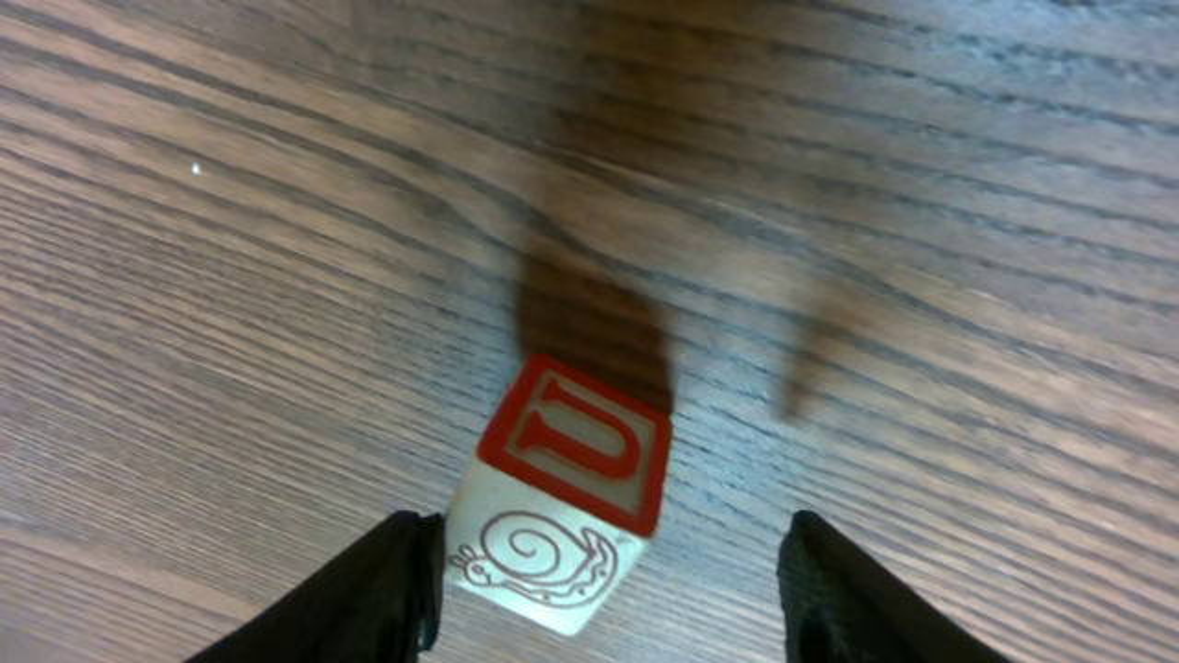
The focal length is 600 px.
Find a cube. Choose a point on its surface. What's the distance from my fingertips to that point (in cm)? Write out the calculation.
Where the fingertips would meet: at (586, 544), depth ≈ 9.5 cm
Cube: at (559, 496), depth ≈ 9.1 cm
Forward = object depth - fingertip depth = 9.1 - 9.5 = -0.4 cm
Right of the fingertips ≈ -0.4 cm
Down from the fingertips ≈ -0.9 cm
Distance = √(forward² + right² + down²) = √((-0.4)² + (-0.4)² + (-0.9)²) = 1.1 cm
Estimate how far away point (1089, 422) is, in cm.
9.6
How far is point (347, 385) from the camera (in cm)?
12.7
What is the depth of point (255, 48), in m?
0.095
